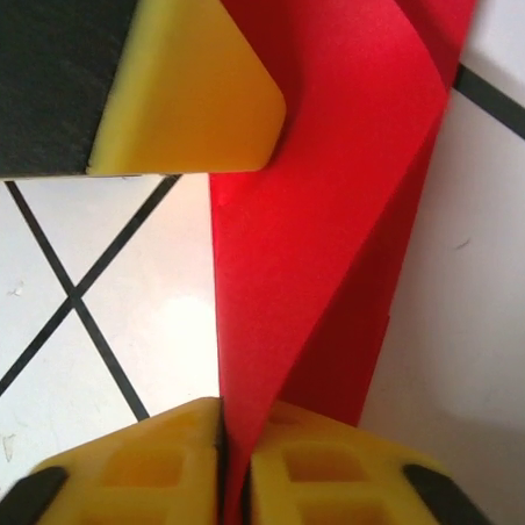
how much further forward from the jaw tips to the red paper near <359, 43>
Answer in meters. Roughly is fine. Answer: approx. 0.03 m
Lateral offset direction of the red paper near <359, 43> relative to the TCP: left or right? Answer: right
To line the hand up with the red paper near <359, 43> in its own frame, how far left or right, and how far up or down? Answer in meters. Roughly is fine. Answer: right: 0.02 m; up: 0.07 m
